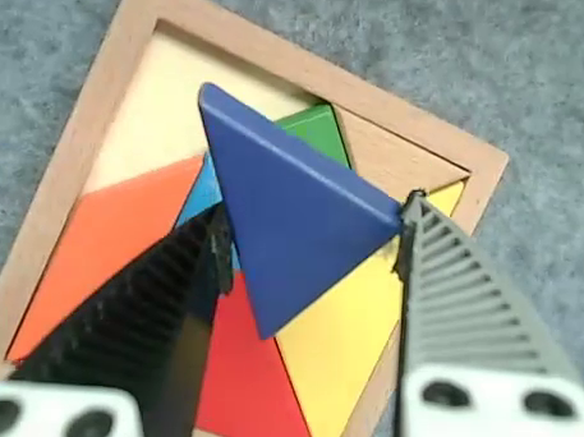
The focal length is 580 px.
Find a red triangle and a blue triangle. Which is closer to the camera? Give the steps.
Red triangle: pixel (249, 404), depth ~ 17.0 cm
Blue triangle: pixel (279, 176), depth ~ 12.3 cm
Compare the depths: 12.3 < 17.0
Answer: blue triangle
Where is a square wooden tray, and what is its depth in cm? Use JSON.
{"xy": [432, 151], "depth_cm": 17.1}
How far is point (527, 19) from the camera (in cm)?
17.9
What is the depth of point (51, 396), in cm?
7.4
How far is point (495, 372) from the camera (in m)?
0.077
